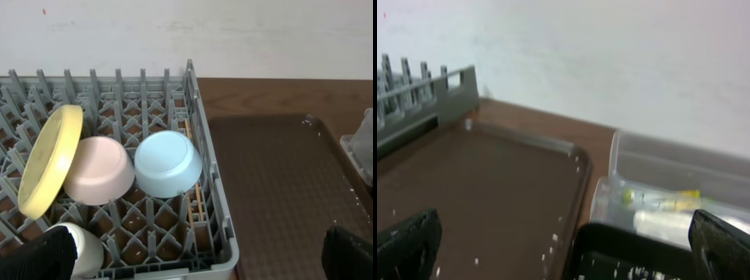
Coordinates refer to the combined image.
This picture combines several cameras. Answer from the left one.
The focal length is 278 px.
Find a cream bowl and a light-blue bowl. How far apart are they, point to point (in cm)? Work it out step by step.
Cream bowl: at (98, 170), depth ≈ 42.3 cm
Light-blue bowl: at (167, 162), depth ≈ 43.6 cm
Gap across the image ≈ 10.5 cm
Depth gap = 43.6 - 42.3 = 1.3 cm
Distance = √(gap across the image² + depth gap²) = √(10.5² + 1.3²) = 10.6 cm
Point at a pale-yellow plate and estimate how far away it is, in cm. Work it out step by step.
Pixel: (49, 160)
Opposite edges: (25, 215), (74, 104)
Apparent size = √((74 - 25)² + (215 - 104)²) = 121 px
True size ≈ 17.0 cm
Distance = focal length × true size / apparent size = 278 × 17.0 / 121 = 39.1 cm
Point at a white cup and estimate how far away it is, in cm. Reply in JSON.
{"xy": [86, 247], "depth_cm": 35.2}
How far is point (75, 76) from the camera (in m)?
0.70
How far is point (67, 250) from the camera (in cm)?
9.2
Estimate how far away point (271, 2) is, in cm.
62.9
